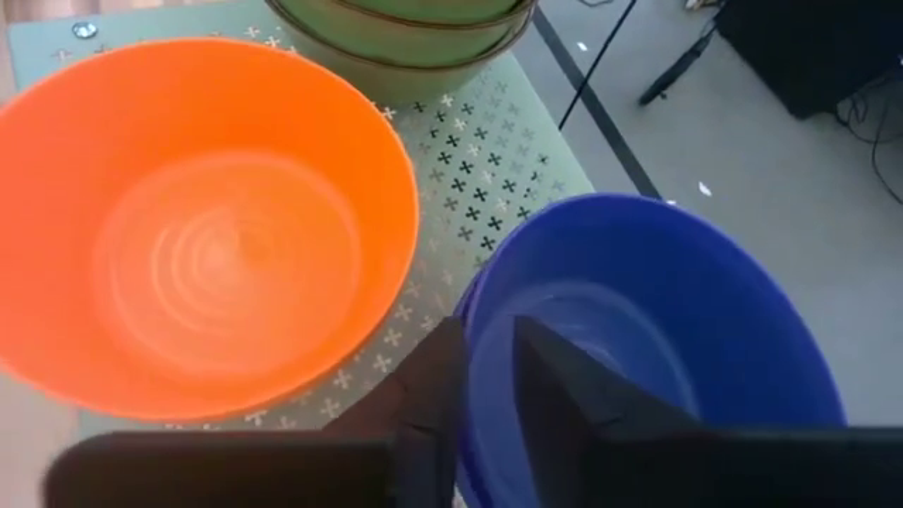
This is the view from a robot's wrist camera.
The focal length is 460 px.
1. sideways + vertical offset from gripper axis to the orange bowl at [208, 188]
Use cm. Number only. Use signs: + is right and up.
-10.5, 1.8
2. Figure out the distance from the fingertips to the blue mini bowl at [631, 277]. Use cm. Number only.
7.0
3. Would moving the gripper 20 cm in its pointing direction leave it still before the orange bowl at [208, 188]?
No
